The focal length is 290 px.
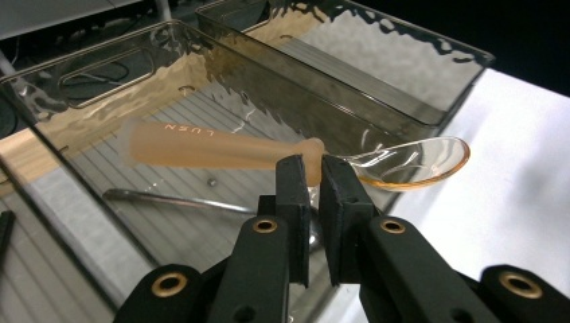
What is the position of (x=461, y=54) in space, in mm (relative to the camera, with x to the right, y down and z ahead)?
(174, -106, 285)

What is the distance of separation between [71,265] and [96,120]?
0.440ft

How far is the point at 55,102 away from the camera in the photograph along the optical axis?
238 millimetres

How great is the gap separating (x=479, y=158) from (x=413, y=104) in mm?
90

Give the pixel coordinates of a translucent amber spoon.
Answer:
[269,154]

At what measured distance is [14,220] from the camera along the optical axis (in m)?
0.214

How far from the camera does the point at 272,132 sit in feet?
0.936

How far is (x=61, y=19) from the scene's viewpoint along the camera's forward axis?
1.265 metres

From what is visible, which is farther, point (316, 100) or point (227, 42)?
point (227, 42)

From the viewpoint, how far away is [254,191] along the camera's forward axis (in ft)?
0.803

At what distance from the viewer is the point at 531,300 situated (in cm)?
5.0

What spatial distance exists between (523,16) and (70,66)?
639 mm

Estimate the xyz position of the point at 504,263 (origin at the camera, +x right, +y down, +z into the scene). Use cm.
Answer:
(16.7, 7.7, 22.0)

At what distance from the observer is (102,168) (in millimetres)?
250

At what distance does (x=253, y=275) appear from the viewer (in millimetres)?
54

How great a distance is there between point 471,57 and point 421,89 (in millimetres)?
60

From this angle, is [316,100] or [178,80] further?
[178,80]

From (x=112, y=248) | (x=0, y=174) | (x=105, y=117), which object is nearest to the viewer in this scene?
(x=112, y=248)
